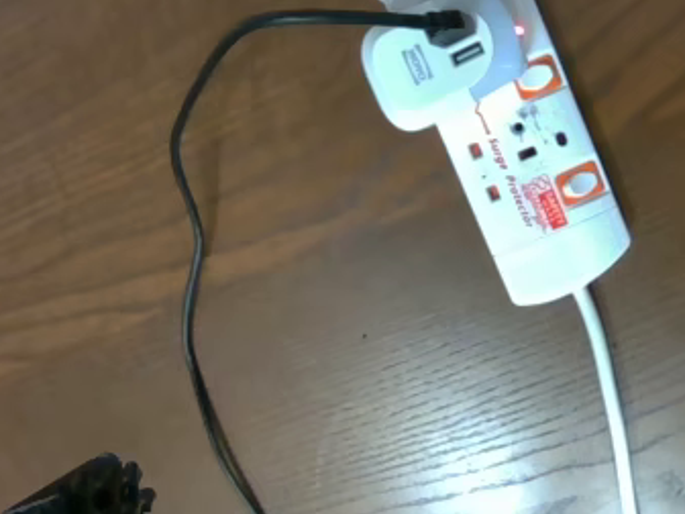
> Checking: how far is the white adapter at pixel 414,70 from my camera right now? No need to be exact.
About 0.28 meters
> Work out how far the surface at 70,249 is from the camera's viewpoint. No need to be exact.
About 0.43 meters
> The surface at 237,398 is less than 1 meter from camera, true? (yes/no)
Yes
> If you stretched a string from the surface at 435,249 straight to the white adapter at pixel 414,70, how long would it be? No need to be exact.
About 0.11 meters
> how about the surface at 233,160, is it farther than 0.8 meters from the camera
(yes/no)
No
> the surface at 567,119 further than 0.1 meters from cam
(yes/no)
Yes
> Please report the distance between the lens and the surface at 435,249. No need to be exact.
About 0.35 meters
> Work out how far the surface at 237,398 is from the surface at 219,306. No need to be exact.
About 0.06 meters
